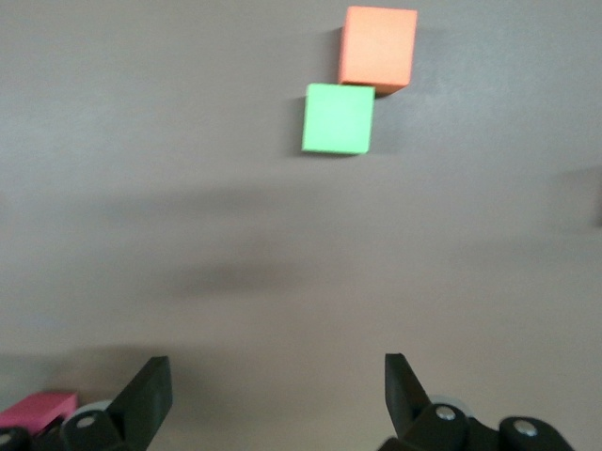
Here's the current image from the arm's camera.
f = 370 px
Operator: If the robot collected items in top-down order as shown in the photo, which of the orange block at (x=378, y=47) or the green block at (x=338, y=118) would be collected later?
Robot: the green block
Operator: Which gripper side, left or right, should face away from the orange block at (x=378, y=47) for a sideways push, as the camera sees it?
Robot: left
